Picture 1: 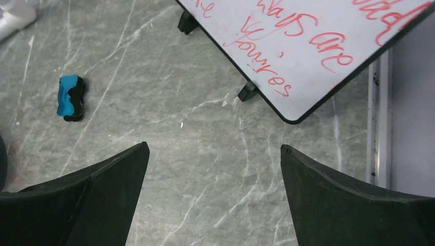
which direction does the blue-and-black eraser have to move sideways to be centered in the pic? right
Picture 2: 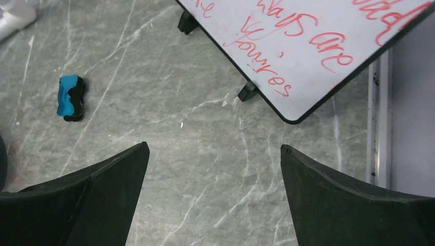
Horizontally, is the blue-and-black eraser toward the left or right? left
